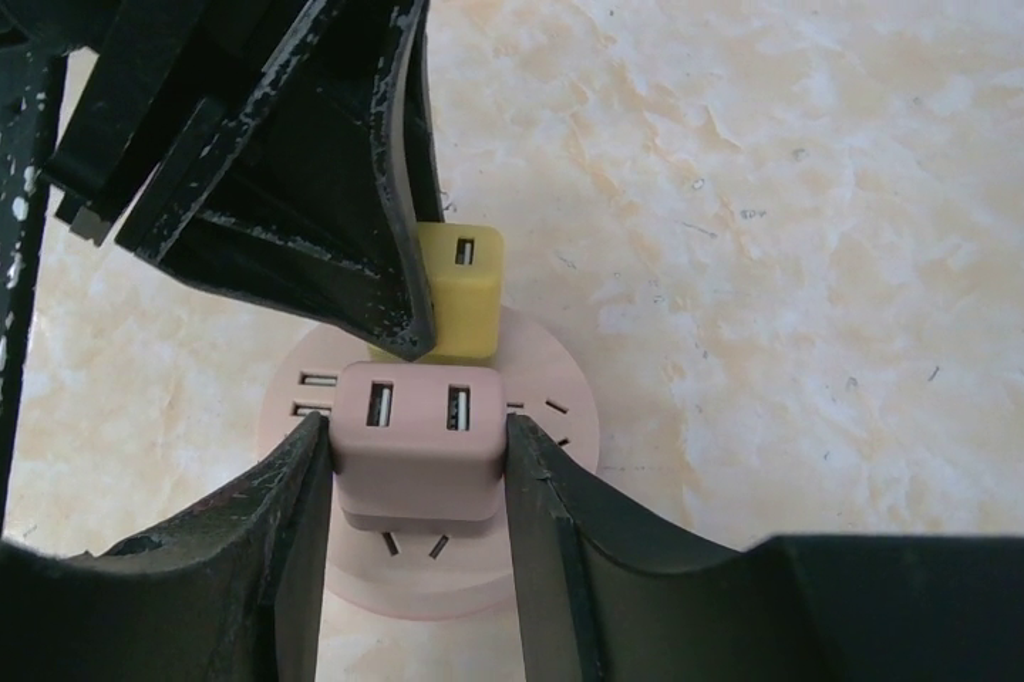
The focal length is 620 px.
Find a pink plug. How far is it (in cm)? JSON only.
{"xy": [417, 434], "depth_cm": 13.5}
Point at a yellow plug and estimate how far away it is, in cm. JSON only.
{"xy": [467, 291], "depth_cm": 17.0}
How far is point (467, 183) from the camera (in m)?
0.27
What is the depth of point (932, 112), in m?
0.27
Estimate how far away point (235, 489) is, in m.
0.10
